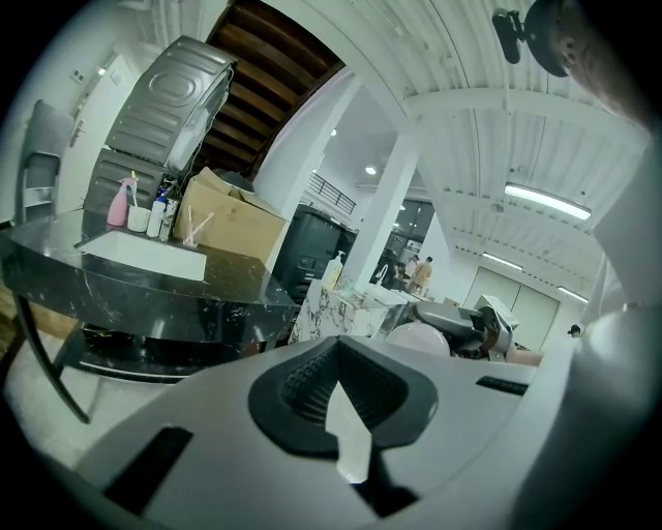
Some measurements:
real distance pixel [235, 273] to pixel [477, 239]: 5.23 meters
pixel [227, 153] depth value: 1.78 meters
pixel [283, 141] depth (from camera): 1.70 meters
lens-to-pixel [477, 239] distance: 3.40 meters
range to pixel [325, 175]: 6.33 meters
